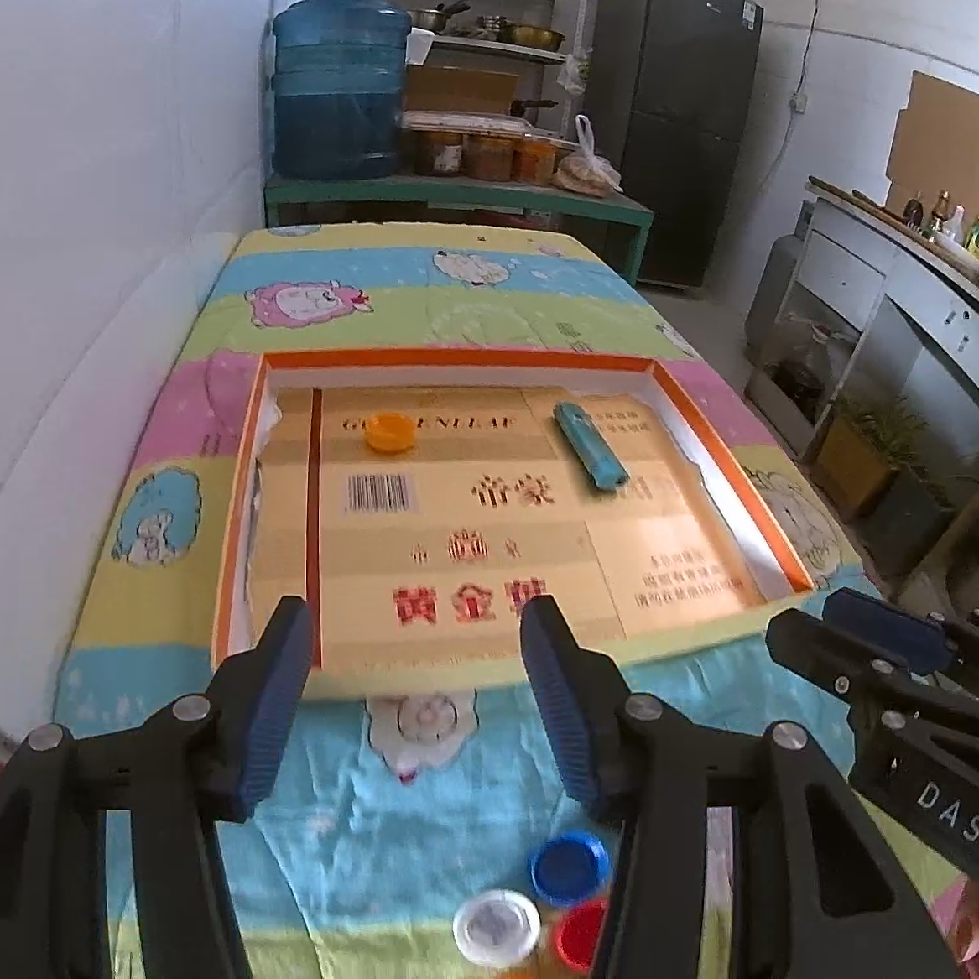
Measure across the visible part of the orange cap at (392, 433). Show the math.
Real size ≈ 3.1 cm
Edges: (362, 435), (414, 432)
Size in the image = √((414 − 362)² + (435 − 432)²) = 52 px
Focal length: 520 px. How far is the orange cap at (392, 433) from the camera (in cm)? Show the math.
Distance = focal length × real size ÷ size in the image = 520 × 3.1 ÷ 52 = 31.0 cm
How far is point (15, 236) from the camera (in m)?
0.161
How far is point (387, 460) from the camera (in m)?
0.301
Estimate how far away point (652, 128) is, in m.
1.499
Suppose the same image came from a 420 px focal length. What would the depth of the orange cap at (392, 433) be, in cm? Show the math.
Distance = focal length × real size ÷ size in the image = 420 × 3.1 ÷ 52 = 25.0 cm
